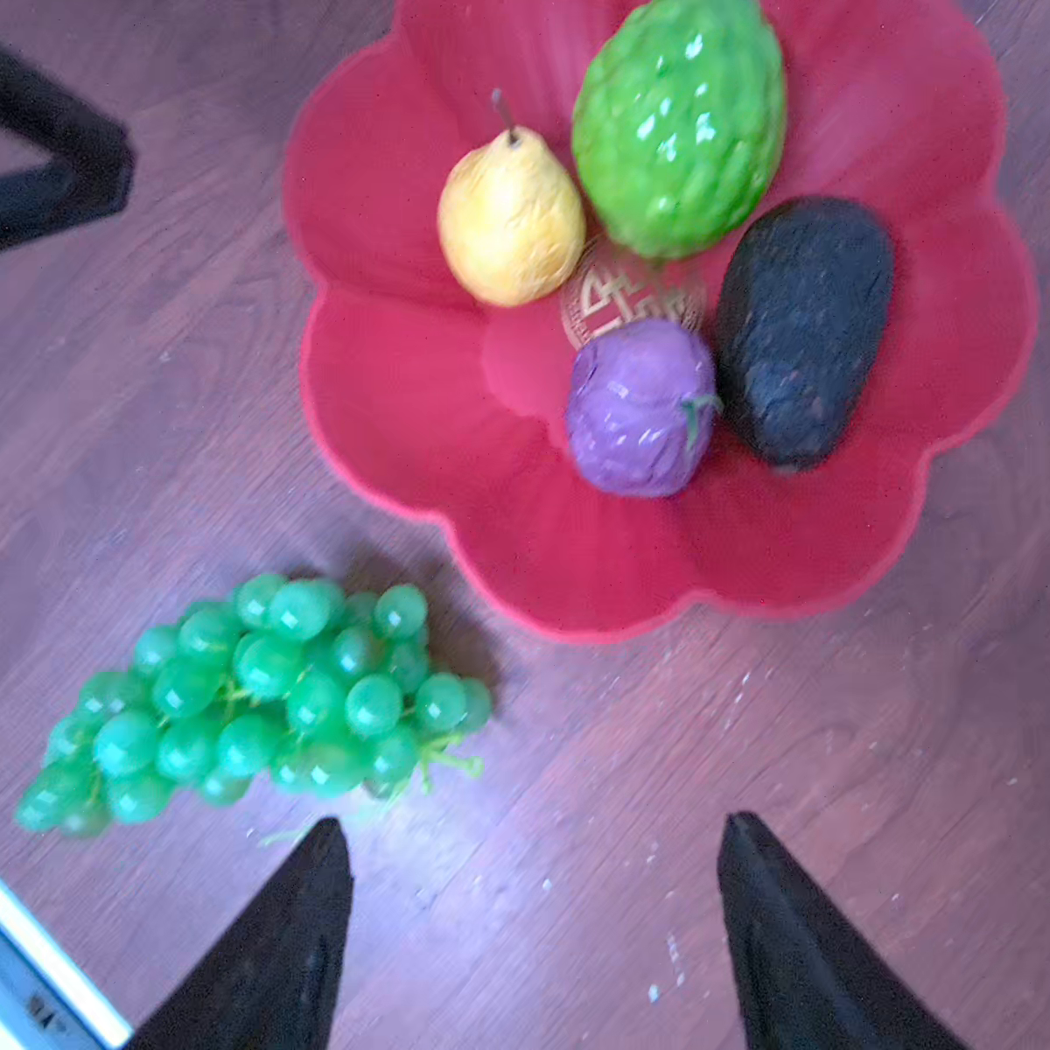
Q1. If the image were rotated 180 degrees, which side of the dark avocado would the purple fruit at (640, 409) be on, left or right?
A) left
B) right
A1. B

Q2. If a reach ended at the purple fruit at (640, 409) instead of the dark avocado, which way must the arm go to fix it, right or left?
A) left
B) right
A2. B

